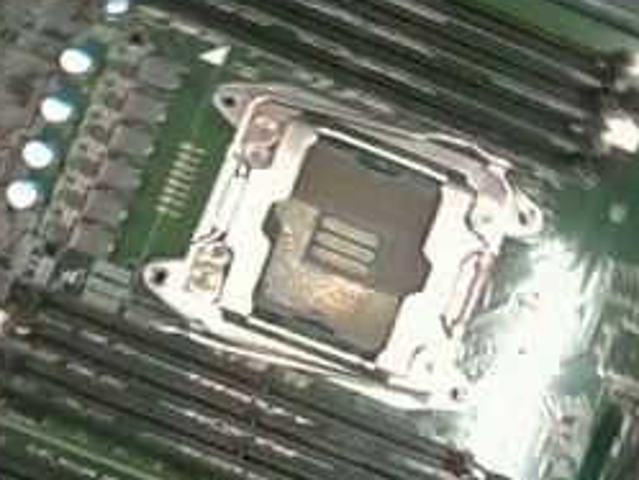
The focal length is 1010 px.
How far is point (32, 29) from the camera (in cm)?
30.2
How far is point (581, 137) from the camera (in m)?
0.302
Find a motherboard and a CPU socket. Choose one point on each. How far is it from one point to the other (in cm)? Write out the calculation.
Motherboard: pixel (273, 250), depth: about 30.0 cm
CPU socket: pixel (347, 240), depth: about 30.2 cm
Offset in the image plane: about 2.2 cm
Depth offset = 30.2 - 30.0 = 0.2 cm
Distance = sqrt(offset in the image plane^2 + depth offset^2) = sqrt(2.2^2 + 0.2^2) = 2.2 cm
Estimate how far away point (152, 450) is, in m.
0.302
